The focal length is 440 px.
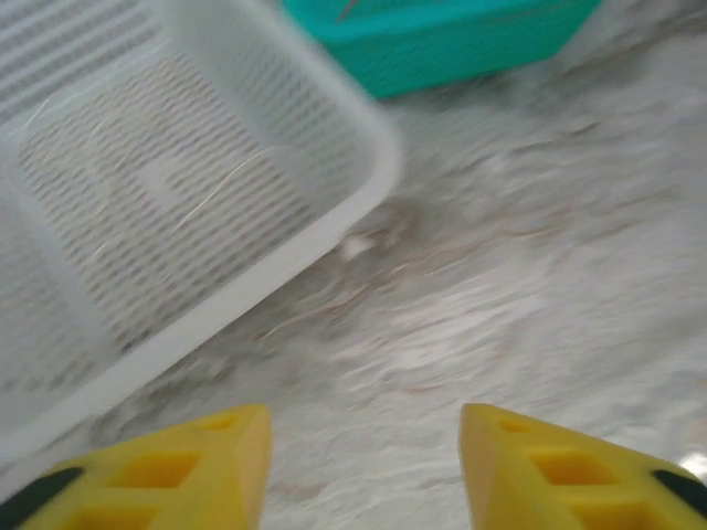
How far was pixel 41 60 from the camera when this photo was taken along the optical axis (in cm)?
36.6

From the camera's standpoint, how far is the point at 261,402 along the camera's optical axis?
0.953 ft

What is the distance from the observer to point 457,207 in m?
0.33

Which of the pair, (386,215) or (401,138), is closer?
(386,215)

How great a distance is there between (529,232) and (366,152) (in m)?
0.15

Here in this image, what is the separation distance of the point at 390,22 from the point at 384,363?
21.8 centimetres

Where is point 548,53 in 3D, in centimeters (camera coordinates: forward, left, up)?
(36.5, -16.1, 18.0)

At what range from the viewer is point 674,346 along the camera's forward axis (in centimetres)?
28.3

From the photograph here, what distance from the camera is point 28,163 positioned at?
14.63 inches

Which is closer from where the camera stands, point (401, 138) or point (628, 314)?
point (628, 314)

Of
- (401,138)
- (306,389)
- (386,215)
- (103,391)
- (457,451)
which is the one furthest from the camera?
(401,138)

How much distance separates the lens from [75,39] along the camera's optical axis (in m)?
0.37

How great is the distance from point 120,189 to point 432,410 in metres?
0.30

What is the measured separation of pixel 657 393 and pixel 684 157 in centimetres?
18.7

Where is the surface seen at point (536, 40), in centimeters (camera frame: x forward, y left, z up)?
(33.9, -14.0, 17.8)

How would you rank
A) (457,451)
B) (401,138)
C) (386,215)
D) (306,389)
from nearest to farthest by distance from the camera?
(457,451) < (306,389) < (386,215) < (401,138)

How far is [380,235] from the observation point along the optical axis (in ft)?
1.08

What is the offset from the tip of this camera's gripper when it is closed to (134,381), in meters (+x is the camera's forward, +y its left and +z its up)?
(0.105, 0.105, -0.018)

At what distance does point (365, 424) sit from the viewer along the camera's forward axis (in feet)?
0.92

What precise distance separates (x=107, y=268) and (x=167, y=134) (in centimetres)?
12.7

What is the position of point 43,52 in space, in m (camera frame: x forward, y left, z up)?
(0.363, 0.267, 0.181)

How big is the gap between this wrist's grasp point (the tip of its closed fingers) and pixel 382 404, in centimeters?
19.9

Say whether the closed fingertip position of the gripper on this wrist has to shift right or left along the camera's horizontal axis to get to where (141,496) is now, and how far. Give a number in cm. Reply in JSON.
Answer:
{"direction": "left", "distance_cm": 3.1}

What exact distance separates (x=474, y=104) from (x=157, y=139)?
0.27 metres

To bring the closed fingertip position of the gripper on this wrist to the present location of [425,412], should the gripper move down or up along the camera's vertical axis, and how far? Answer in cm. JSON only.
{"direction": "down", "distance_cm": 6.0}

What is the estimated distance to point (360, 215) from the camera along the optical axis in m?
0.22
